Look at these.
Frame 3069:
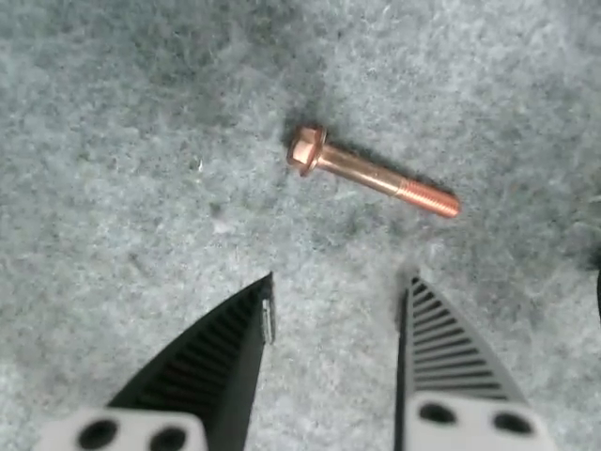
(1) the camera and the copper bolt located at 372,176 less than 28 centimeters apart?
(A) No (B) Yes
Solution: B
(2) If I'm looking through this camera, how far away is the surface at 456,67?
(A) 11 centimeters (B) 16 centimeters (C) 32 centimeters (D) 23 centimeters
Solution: B
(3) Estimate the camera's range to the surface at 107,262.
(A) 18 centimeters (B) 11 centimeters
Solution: A
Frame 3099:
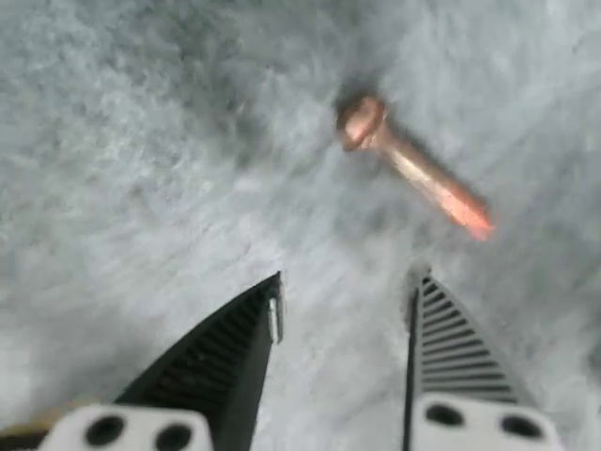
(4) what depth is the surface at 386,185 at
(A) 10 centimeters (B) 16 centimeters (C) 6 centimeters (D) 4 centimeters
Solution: B
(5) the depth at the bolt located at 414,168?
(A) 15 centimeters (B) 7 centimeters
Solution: A
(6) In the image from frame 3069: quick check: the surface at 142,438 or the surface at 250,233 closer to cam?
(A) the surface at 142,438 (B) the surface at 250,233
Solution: A
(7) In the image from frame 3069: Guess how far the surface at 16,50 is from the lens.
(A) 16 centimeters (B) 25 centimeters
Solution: A
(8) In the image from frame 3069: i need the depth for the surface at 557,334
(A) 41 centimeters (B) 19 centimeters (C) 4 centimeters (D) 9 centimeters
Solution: B
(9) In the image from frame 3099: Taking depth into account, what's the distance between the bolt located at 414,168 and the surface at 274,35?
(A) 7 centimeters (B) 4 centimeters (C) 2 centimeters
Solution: A
